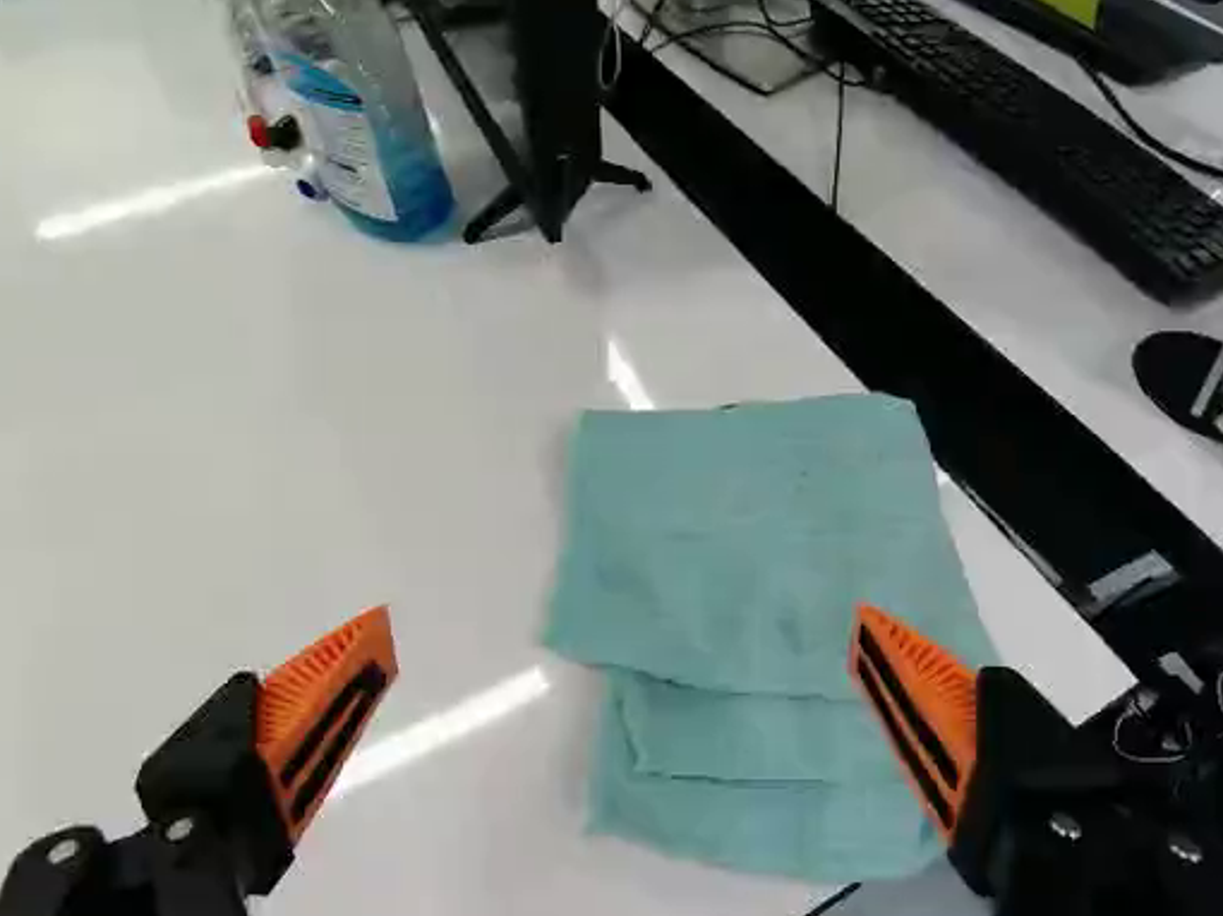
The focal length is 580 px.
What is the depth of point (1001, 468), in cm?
35.5
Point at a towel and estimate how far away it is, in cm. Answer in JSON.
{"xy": [749, 545], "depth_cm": 26.3}
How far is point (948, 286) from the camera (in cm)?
39.0
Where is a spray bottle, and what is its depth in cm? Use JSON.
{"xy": [389, 140], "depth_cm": 36.2}
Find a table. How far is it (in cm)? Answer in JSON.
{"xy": [183, 449], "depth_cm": 32.9}
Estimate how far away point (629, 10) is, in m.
0.594
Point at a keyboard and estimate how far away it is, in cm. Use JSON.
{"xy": [1049, 140], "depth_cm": 42.9}
